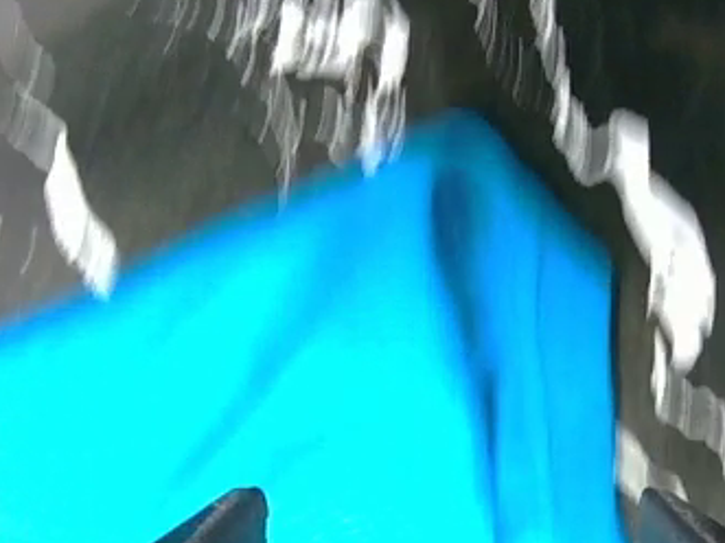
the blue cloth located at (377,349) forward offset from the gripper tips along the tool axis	2.7 in
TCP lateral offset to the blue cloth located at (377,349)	Left by 0.7 in
